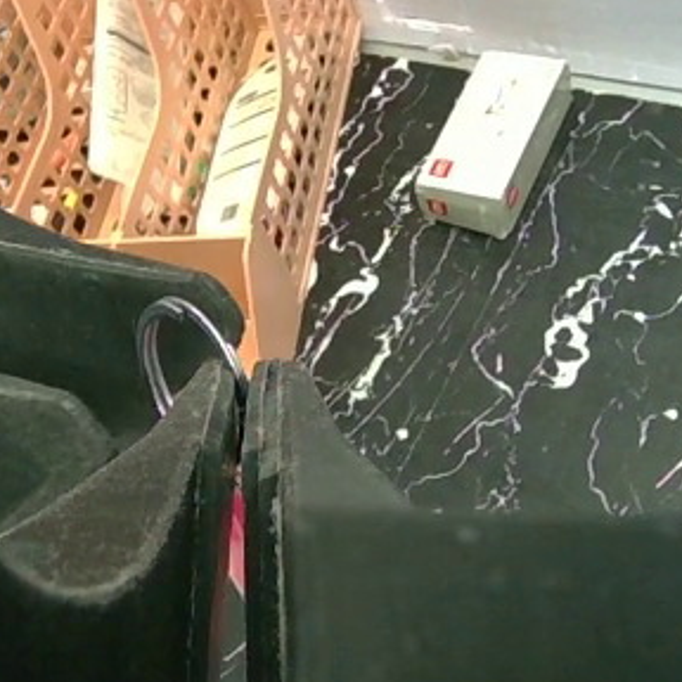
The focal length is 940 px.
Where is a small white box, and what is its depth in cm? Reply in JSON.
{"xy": [493, 145], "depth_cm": 54.5}
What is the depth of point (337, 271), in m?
0.57
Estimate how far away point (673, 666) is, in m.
0.03
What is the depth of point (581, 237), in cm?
53.3
